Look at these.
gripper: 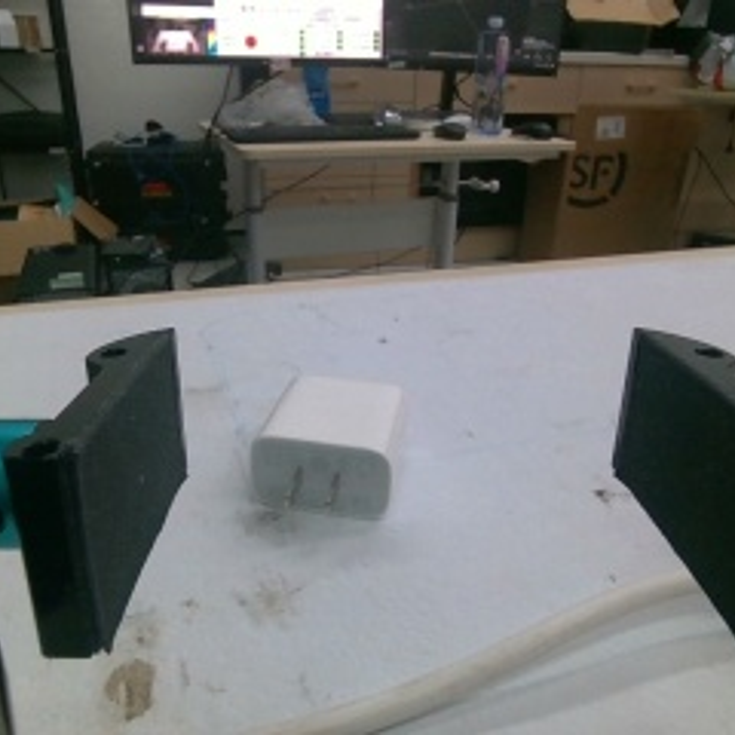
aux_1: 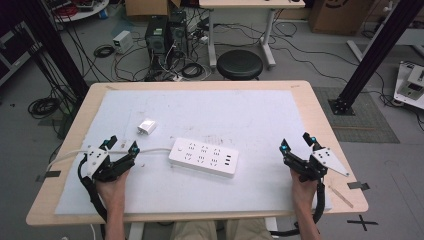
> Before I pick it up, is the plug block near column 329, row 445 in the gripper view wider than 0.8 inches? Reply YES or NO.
YES.
